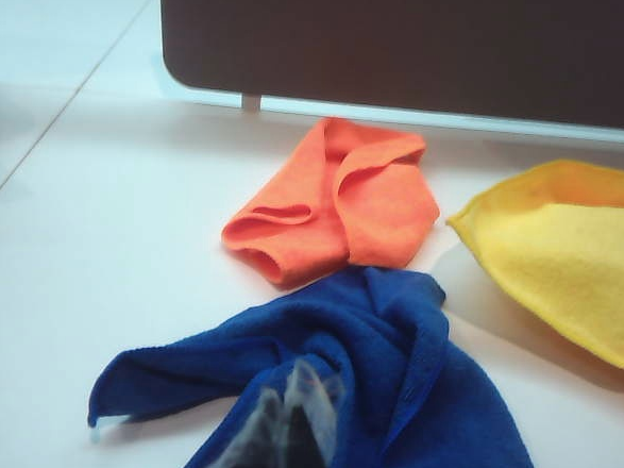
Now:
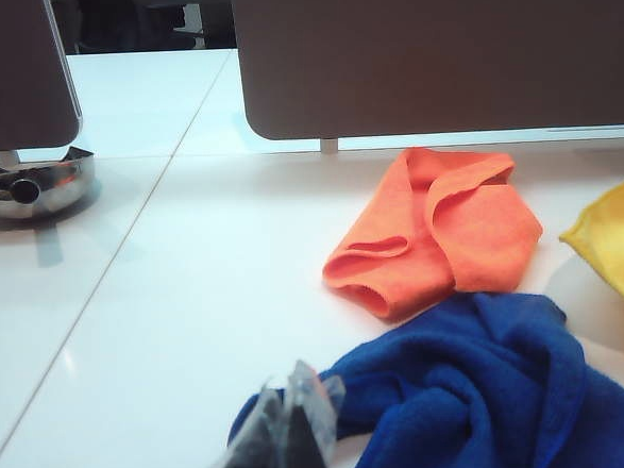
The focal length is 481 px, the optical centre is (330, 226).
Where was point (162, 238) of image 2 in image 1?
[52, 179]
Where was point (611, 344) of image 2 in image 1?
[481, 323]
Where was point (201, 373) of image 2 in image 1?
[76, 326]
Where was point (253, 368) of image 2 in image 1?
[133, 324]
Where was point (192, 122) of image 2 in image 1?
[106, 57]
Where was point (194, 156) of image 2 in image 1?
[102, 95]
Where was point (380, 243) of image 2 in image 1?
[284, 209]
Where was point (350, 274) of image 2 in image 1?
[249, 238]
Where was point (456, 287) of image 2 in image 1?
[350, 260]
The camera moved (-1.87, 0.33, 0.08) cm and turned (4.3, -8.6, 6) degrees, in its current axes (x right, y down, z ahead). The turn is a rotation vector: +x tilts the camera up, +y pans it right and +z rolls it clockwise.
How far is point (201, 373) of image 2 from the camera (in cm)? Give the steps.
Same point in image 1: (76, 326)
Lens distortion: small
Without the rotation = (76, 326) rotated by (-4.3, 8.6, -6) degrees = (171, 378)
Parallax in x = 171 - 201 = -30 px
Pixels from centre = 171 - 330 = -159 px
Depth = (focal length × move right - pixels from centre × move ahead) / parallax = (481 × (-1.87) - (-159) × 0.08) / (-30) = (-899.47 - (-12.72)) / (-30) = -886.75 / (-30) = 29.6 cm
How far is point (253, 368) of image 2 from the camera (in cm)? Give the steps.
Same point in image 1: (133, 324)
Lens distortion: small
Without the rotation = (133, 324) rotated by (-4.3, 8.6, -6) degrees = (223, 373)
Parallax in x = 223 - 253 = -30 px
Pixels from centre = 223 - 330 = -107 px
Depth = (focal length × move right - pixels from centre × move ahead) / parallax = (481 × (-1.87) - (-107) × 0.08) / (-30) = (-899.47 - (-8.56)) / (-30) = -890.91 / (-30) = 29.7 cm
